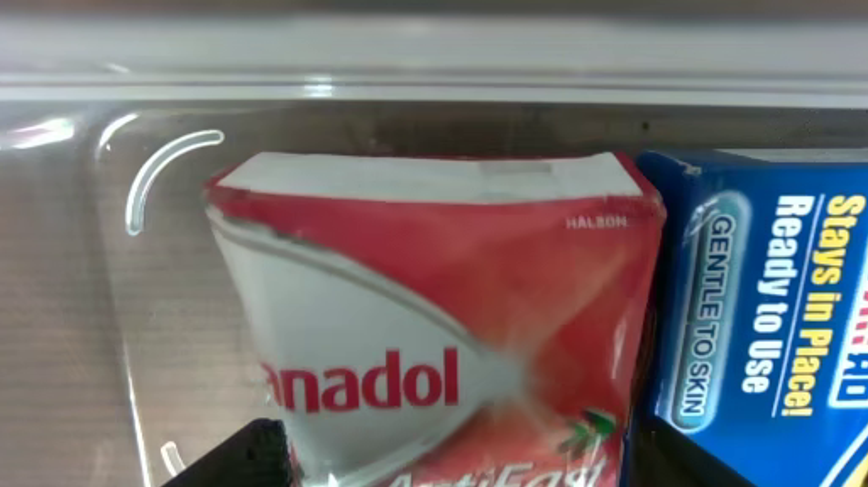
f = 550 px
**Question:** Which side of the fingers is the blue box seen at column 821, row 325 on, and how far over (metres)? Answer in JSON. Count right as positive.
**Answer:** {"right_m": 0.066}

